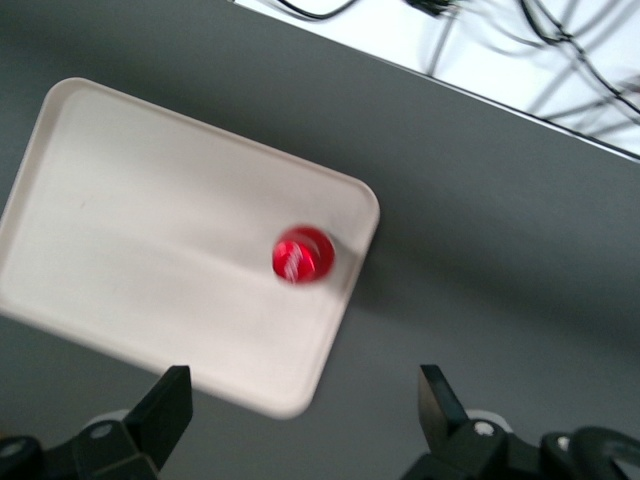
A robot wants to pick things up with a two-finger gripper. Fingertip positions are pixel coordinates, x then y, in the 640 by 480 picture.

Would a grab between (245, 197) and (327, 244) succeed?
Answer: No

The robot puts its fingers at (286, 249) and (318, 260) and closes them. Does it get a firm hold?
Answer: No

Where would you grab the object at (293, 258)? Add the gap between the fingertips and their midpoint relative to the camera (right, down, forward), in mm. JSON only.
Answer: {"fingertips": [[259, 234], [345, 274]], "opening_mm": 87, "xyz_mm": [-21, 13, 356]}

